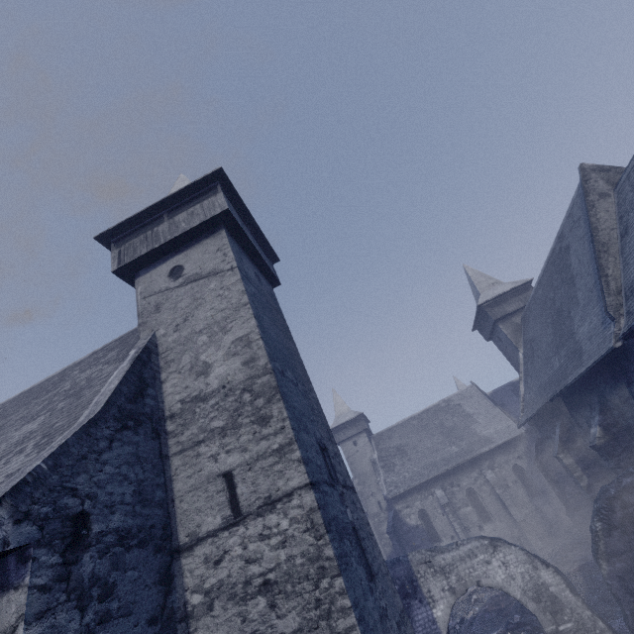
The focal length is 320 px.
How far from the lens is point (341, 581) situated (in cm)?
447

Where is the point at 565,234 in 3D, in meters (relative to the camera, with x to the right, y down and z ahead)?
(11.66, -3.89, 14.89)

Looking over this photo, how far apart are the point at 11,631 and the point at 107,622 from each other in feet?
3.36

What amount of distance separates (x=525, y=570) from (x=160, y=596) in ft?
36.1

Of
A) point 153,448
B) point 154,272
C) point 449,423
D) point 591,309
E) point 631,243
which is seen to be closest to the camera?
point 153,448

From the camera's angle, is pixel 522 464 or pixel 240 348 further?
pixel 522 464

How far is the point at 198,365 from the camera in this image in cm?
707

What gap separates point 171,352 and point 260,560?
467 centimetres

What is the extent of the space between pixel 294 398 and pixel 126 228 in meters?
7.57

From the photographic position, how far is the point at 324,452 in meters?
7.00

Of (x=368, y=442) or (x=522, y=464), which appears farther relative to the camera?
(x=368, y=442)

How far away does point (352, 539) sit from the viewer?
577 cm

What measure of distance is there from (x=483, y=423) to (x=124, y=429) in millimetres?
31558

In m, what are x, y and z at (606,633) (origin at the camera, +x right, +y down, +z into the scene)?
(8.03, 8.78, 8.79)

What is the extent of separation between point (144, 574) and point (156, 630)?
0.69 metres

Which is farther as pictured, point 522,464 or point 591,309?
point 522,464

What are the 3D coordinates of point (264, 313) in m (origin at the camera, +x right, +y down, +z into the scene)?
(-1.39, -0.09, 8.45)

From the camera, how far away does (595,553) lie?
9.02 metres

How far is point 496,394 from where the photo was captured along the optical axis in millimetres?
32312

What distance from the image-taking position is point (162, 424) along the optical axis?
21.5 ft

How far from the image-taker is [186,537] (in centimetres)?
542

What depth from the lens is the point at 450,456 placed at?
28.4m

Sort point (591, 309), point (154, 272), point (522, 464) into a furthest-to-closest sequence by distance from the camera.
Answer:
1. point (522, 464)
2. point (591, 309)
3. point (154, 272)
